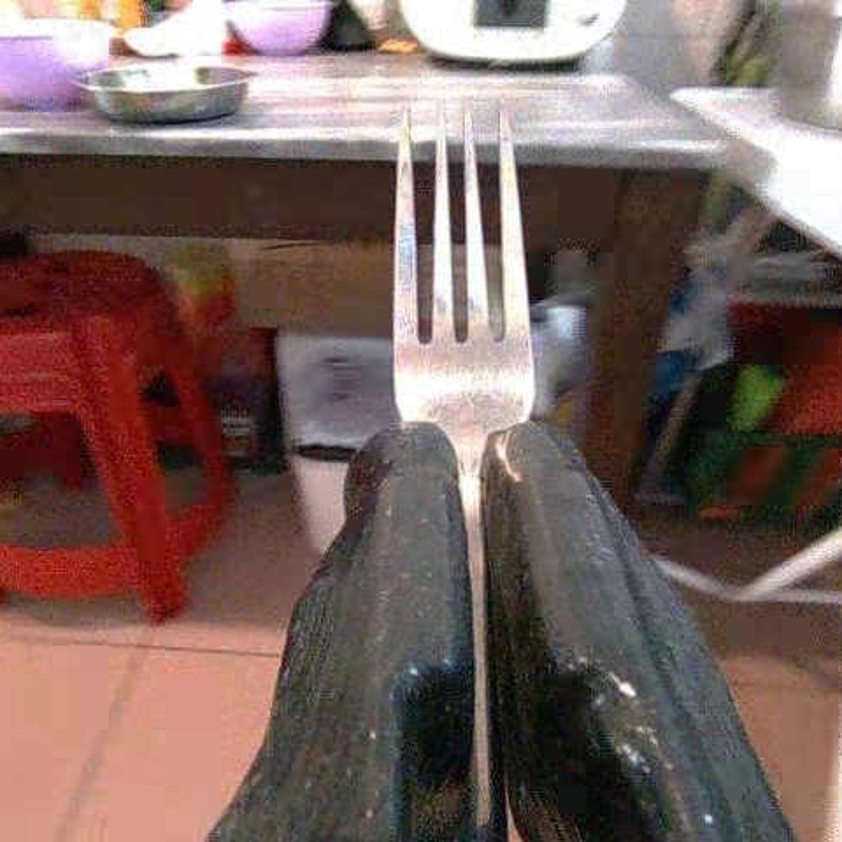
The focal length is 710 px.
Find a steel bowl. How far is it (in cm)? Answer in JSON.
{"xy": [216, 88], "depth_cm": 59.9}
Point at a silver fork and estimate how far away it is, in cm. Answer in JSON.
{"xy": [469, 386], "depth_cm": 11.2}
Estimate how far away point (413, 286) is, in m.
0.131
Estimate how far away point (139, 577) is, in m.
1.012
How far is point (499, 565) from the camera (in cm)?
7.5
